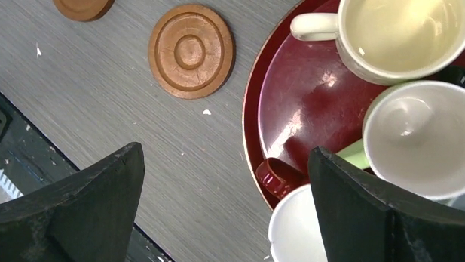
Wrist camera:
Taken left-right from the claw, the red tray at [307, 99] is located 8.4 cm right.
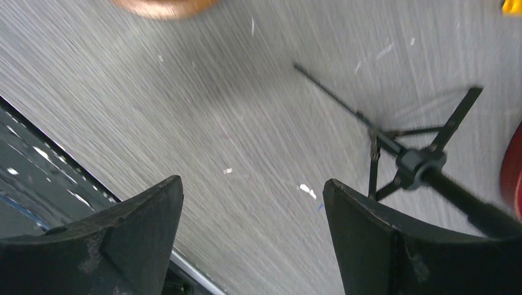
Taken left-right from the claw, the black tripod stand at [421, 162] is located 12.3 cm right.
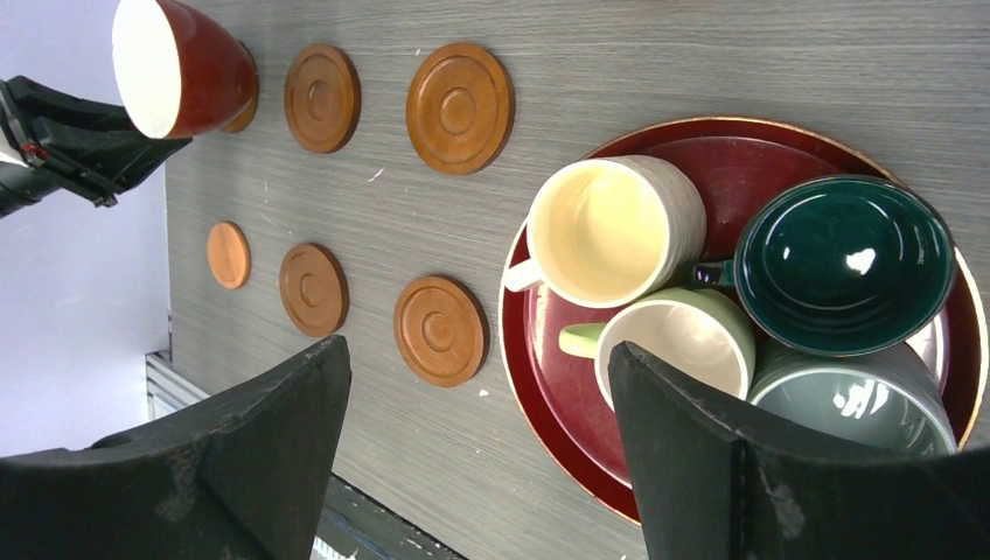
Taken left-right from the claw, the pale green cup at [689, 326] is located 11.4 cm right.
